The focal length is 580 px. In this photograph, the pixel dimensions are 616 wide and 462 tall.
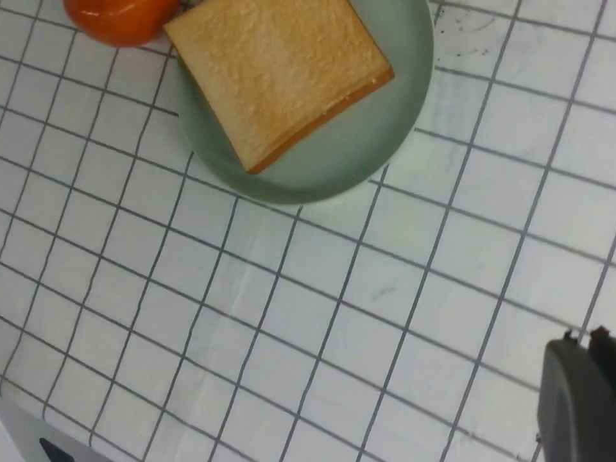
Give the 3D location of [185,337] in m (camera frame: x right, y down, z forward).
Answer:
(-0.090, 0.079, 0.438)

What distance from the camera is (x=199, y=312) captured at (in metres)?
0.435

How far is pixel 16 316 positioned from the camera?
517 mm

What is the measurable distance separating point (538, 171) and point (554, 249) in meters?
0.048

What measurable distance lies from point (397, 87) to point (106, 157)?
25.5 centimetres

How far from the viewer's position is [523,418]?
1.075ft

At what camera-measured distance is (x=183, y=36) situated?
0.401 m

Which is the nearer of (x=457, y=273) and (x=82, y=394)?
(x=457, y=273)

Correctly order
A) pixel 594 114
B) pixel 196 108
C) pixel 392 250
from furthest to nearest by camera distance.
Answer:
pixel 196 108
pixel 392 250
pixel 594 114

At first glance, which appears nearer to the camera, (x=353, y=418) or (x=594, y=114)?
(x=594, y=114)

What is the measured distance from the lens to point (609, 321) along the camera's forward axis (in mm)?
313

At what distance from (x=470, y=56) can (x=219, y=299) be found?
9.47 inches

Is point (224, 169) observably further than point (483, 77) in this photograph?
Yes

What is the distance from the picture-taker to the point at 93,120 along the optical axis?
20.02 inches

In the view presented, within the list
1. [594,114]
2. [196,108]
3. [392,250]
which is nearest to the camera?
[594,114]

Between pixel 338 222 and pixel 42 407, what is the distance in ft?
0.972

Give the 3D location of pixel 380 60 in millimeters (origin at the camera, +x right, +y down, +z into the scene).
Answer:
(44, -104, 354)

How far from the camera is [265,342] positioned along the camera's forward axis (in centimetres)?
40.8

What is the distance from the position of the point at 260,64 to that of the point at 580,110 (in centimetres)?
19.6

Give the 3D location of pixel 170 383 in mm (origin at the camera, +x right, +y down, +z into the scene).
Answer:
(-101, 113, 439)

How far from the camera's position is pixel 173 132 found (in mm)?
468

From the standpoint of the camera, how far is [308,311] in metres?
0.396

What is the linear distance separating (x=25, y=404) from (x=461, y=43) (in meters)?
0.443
